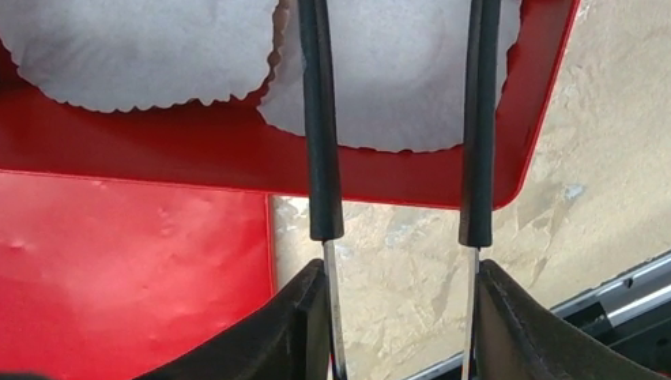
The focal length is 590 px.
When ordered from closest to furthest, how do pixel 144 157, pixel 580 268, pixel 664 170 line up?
pixel 144 157
pixel 664 170
pixel 580 268

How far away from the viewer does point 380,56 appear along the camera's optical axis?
0.714 ft

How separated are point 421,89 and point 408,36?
0.021m

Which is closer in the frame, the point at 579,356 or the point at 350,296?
the point at 579,356

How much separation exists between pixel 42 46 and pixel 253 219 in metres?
0.100

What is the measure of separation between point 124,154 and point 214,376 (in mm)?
126

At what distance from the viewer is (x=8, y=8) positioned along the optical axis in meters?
0.198

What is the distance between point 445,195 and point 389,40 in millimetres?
65

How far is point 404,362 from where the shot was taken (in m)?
0.314

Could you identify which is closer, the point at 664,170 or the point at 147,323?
the point at 664,170

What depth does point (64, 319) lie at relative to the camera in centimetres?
28.9

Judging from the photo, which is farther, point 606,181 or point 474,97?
point 606,181

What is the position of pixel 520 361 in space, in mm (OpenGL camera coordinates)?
(26, -24, -80)

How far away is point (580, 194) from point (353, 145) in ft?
0.371

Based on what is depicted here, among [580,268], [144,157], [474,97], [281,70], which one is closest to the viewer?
[474,97]

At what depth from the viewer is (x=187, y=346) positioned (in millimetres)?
299

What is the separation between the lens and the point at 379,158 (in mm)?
210

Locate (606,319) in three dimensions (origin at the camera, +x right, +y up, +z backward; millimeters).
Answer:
(143, -68, -295)

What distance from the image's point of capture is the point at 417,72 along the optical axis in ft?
0.723

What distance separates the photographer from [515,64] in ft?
0.655

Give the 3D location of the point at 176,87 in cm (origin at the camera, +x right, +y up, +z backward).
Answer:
(-5.3, 3.5, -21.1)

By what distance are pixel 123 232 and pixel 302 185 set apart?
114 mm

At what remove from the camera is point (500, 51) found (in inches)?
7.96
